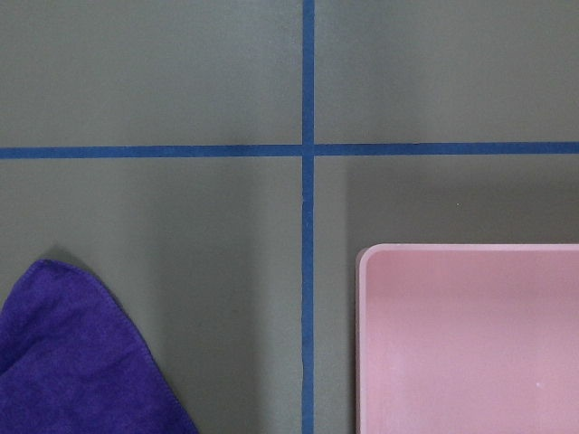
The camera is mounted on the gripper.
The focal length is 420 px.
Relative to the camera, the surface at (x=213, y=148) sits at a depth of 14.3 in.
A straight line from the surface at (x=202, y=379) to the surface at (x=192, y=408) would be 1.1 in long.
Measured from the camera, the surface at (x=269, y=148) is 14.2 in away.
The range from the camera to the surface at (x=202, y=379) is 14.3 in.
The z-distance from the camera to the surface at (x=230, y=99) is 14.3 in.
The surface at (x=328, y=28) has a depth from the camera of 14.1 in.
